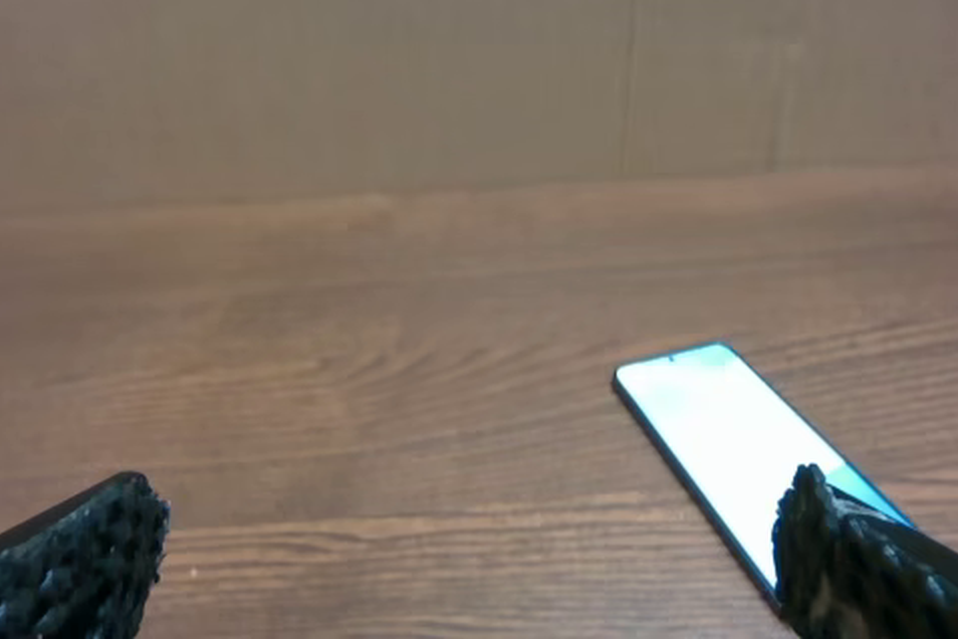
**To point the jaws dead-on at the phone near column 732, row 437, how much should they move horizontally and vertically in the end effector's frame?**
12.6 cm to the right, 13.9 cm down

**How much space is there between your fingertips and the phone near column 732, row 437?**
26.2 cm

